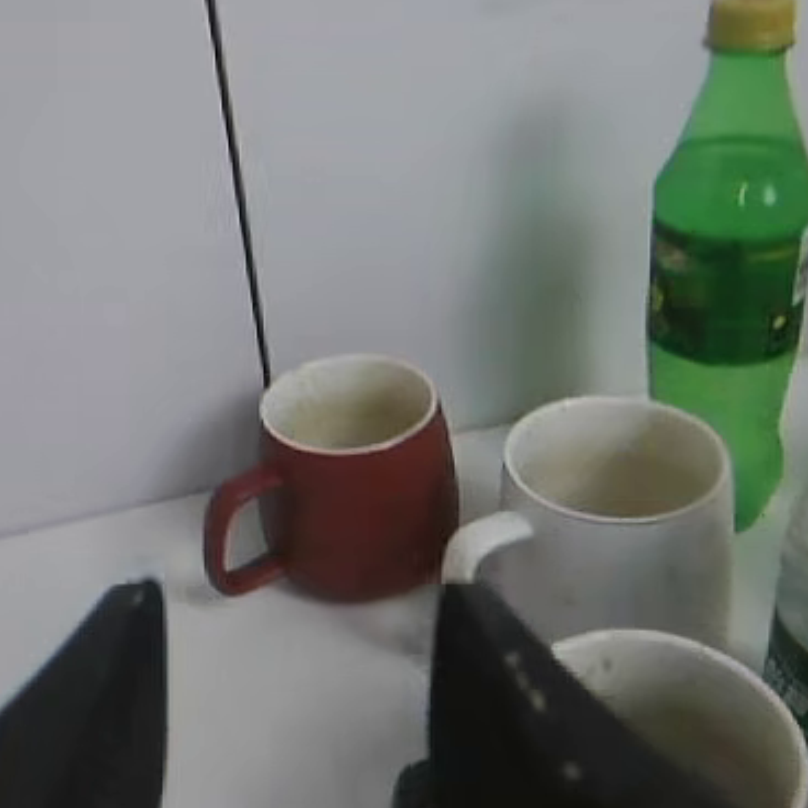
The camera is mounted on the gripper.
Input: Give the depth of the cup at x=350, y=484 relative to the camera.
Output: Maybe 442 mm.
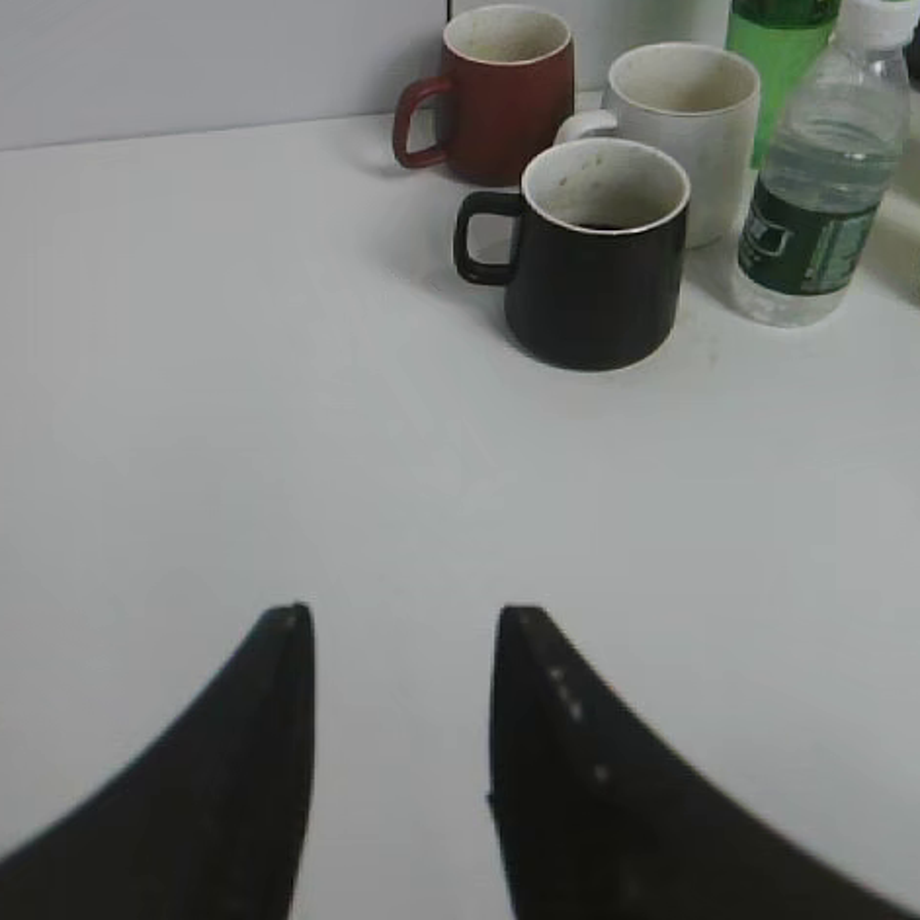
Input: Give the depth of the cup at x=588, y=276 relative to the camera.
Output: Maybe 455 mm.
